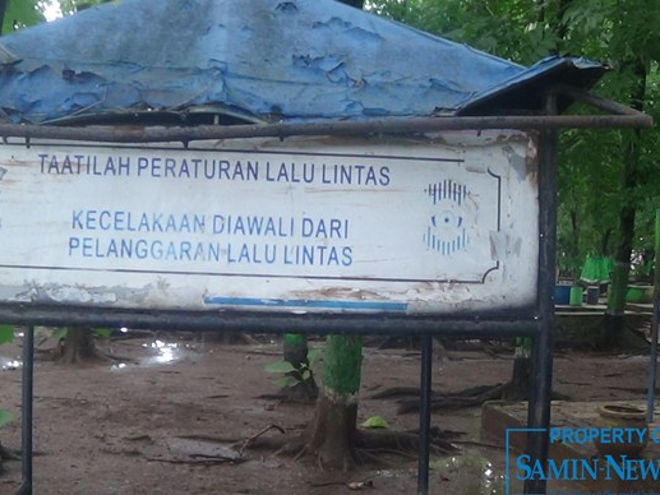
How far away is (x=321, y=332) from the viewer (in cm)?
281

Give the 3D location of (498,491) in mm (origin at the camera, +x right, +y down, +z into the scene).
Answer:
(1327, 1926, 7214)

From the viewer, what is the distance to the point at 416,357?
14.8 metres

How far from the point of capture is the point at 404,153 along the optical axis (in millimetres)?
2883

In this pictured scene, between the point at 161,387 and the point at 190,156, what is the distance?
917cm

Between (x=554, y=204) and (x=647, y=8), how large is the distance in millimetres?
5395

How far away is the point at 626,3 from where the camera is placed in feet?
24.9

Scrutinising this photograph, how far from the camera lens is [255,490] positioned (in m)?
7.15

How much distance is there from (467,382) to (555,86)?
398 inches

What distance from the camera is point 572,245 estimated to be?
82.9 feet

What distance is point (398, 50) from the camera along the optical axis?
319cm

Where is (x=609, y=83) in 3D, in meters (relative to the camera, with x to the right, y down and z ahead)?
(2.45, -1.44, 8.03)

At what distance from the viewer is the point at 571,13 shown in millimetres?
7166

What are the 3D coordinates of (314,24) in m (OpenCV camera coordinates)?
(-0.06, -0.80, 3.27)

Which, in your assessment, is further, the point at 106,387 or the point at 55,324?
the point at 106,387

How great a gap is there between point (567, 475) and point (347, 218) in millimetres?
4884

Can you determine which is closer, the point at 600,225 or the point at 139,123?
the point at 139,123

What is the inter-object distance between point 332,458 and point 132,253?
205 inches

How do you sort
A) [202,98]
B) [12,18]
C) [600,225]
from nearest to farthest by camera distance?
[202,98], [12,18], [600,225]

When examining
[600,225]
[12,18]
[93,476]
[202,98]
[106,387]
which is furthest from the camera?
[600,225]

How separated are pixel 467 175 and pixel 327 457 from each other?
5.24m

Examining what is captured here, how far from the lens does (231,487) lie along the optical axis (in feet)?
23.8

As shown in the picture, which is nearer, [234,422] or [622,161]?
[234,422]
